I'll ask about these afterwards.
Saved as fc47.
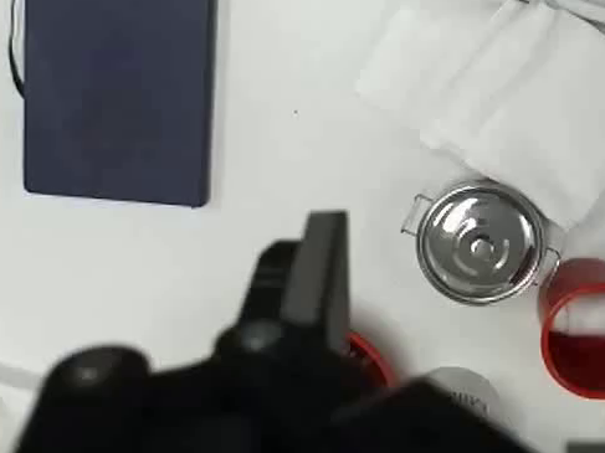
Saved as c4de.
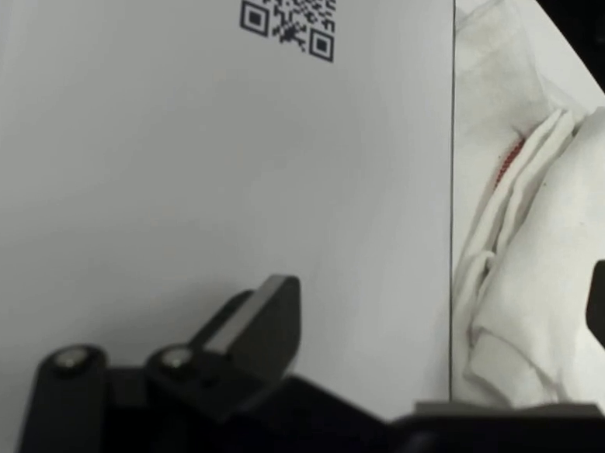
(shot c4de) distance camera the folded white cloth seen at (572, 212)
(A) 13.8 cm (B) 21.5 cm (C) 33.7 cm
B
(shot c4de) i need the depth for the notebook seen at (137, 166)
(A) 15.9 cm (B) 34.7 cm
A
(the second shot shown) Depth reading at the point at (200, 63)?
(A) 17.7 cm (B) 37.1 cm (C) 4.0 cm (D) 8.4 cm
A
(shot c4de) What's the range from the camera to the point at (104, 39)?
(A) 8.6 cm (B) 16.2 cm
B
